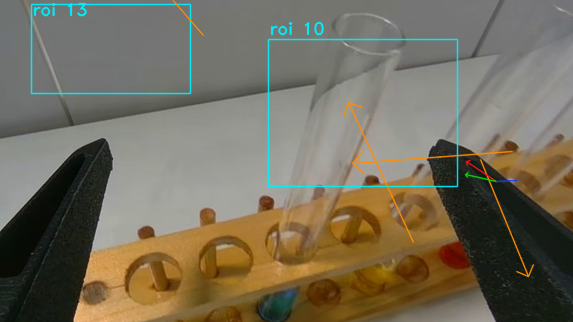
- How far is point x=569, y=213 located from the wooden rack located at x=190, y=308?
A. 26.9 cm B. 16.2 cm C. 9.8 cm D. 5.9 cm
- A
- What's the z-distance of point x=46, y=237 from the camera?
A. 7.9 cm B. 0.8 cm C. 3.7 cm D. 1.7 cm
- A
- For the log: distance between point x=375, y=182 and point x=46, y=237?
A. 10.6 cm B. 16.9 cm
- B
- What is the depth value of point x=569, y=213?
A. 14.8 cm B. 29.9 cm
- B
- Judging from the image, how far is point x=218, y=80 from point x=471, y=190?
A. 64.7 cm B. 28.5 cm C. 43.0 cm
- B
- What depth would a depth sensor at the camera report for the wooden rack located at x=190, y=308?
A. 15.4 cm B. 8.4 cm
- A
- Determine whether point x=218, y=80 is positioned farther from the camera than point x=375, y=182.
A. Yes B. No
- A
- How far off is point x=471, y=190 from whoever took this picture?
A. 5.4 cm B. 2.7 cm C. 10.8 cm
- C
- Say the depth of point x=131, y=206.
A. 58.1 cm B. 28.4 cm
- B
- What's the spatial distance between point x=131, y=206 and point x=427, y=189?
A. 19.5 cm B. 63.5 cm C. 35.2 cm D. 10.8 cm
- A
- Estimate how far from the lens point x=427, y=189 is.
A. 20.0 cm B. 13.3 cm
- A
